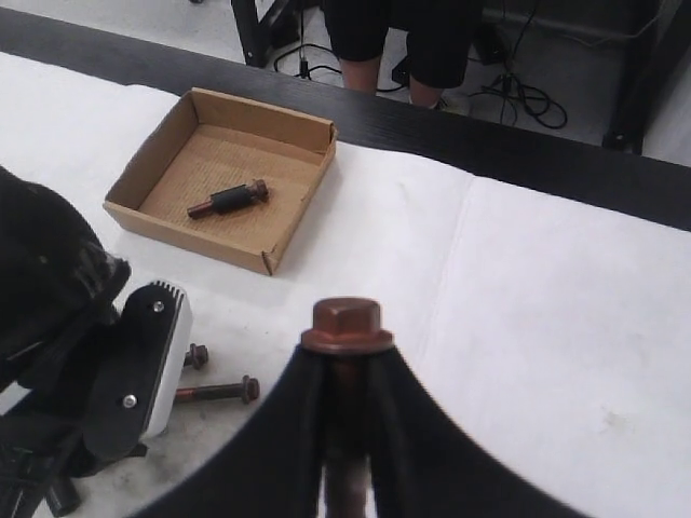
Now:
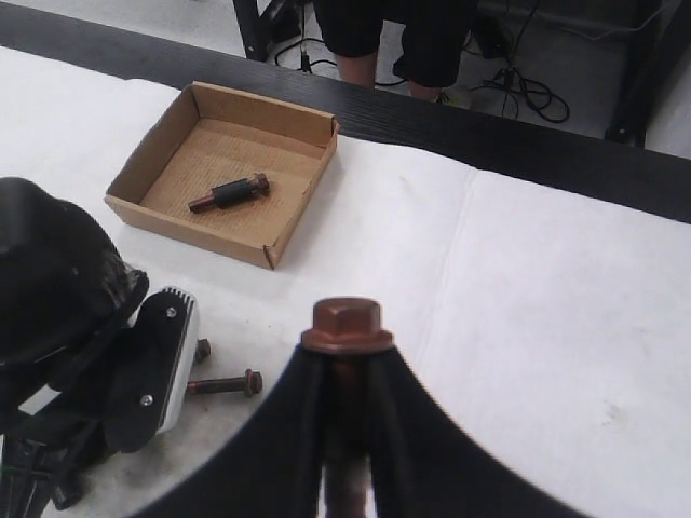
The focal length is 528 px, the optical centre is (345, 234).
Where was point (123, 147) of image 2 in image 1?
[122, 153]
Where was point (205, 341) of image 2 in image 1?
[203, 347]
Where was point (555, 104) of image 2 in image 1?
[553, 110]
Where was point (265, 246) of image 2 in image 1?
[263, 252]
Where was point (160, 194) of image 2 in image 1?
[158, 200]
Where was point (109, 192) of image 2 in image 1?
[108, 198]
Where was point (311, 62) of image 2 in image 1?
[310, 67]
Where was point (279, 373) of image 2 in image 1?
[277, 376]
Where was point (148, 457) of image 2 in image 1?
[145, 464]
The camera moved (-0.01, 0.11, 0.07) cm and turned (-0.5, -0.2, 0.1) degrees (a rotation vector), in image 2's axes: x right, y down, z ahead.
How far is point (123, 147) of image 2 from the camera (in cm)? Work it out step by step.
In image 1: (122, 153)
Lens distortion: small
With the camera's turn undone = (122, 153) rotated by (0.5, 0.2, -0.1) degrees = (124, 149)
Parallax in y = 149 - 147 = 2 px, too small to triangulate
Estimated depth ≈ 53.3 cm
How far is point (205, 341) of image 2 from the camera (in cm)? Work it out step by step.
In image 1: (203, 347)
Lens distortion: small
With the camera's turn undone = (203, 347) rotated by (0.5, 0.2, -0.1) degrees = (205, 342)
Parallax in y = 342 - 341 = 1 px, too small to triangulate
Estimated depth ≈ 40.8 cm
